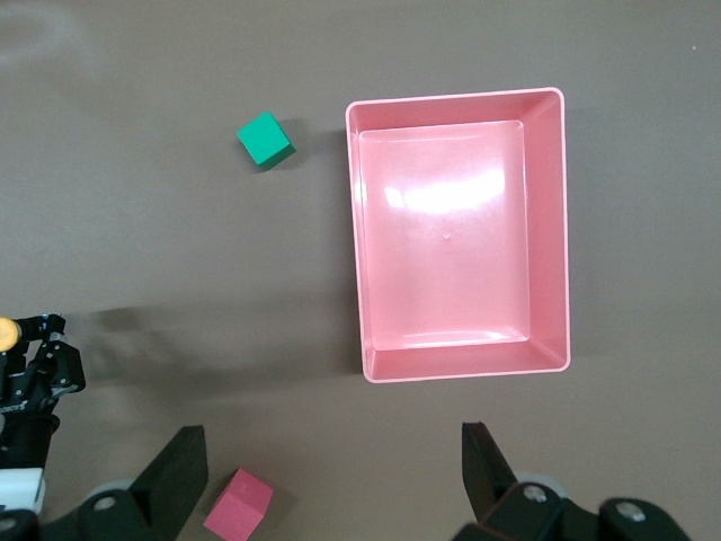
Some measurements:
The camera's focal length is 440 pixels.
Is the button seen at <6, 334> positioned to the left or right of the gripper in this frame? left
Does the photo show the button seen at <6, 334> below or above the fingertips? Above.
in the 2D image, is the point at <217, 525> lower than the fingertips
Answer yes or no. Yes.
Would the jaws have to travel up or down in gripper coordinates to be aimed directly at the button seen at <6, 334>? Down.
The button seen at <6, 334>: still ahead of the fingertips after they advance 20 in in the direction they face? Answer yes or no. No.
